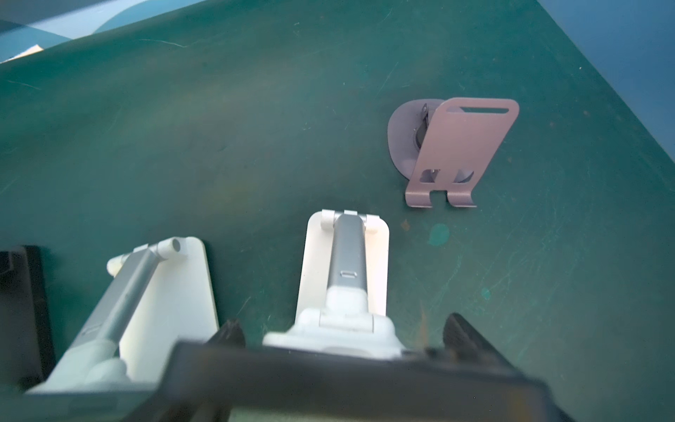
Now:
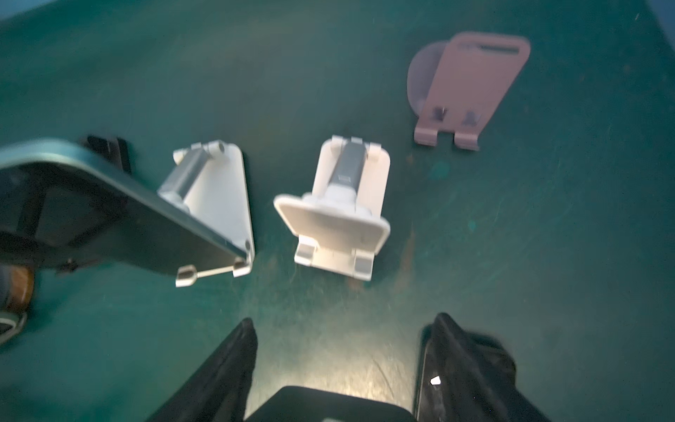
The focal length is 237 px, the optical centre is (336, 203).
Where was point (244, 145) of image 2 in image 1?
[206, 231]
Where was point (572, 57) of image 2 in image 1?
[538, 106]
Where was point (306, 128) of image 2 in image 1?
[282, 203]
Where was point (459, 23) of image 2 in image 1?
[428, 81]
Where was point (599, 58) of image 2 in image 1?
[561, 106]
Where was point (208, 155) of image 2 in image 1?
[158, 258]
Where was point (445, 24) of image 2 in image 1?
[415, 82]
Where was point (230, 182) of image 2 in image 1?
[190, 283]
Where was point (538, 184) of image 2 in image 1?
[541, 236]
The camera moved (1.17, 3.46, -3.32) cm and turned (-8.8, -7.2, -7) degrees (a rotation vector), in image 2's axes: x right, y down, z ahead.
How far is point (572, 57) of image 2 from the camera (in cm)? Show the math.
In image 1: (538, 106)
Lens distortion: small, but non-square pixels can throw off triangulation
Depth by eye ~ 22.3 cm
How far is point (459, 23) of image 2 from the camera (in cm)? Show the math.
In image 1: (428, 81)
Lens distortion: small, but non-square pixels can throw off triangulation
Depth by eye ~ 23.7 cm
